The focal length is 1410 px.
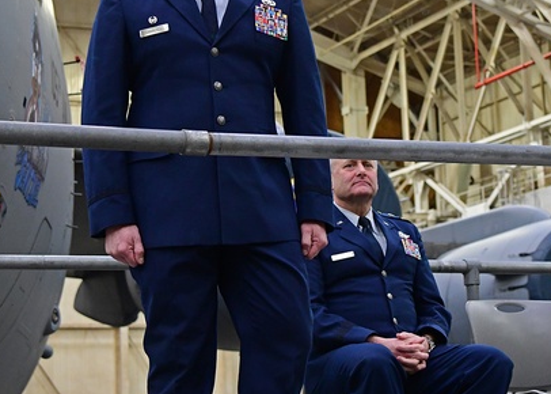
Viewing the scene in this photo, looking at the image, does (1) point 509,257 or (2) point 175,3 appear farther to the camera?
(1) point 509,257

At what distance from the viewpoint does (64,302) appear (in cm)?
2861

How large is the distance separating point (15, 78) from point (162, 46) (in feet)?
5.70

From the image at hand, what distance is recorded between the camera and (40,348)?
19.4 feet

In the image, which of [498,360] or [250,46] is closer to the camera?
[250,46]

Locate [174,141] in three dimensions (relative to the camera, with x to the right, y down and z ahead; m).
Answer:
(-0.21, -0.11, 2.91)

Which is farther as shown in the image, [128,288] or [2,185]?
[128,288]

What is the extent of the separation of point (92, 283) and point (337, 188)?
2493 millimetres

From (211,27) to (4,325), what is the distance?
223 centimetres

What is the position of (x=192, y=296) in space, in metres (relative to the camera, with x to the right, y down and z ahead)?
(-0.20, 0.24, 3.37)

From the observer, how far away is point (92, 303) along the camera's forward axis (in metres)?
7.06

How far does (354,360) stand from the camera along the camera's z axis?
4343 millimetres

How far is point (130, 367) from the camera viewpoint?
1132 inches

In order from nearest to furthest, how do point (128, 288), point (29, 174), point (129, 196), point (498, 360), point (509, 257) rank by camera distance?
point (129, 196) < point (498, 360) < point (29, 174) < point (128, 288) < point (509, 257)

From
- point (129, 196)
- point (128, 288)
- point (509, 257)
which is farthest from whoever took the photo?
point (509, 257)

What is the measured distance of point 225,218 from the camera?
3.36m

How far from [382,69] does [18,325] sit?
2241cm

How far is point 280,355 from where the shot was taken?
3.44 metres

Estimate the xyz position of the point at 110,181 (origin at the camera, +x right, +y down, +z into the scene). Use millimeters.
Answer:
(-397, -38, 3372)

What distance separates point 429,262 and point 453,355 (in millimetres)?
874

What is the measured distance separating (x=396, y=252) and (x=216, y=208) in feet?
5.41

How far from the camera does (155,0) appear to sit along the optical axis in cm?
353

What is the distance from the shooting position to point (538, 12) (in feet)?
69.7
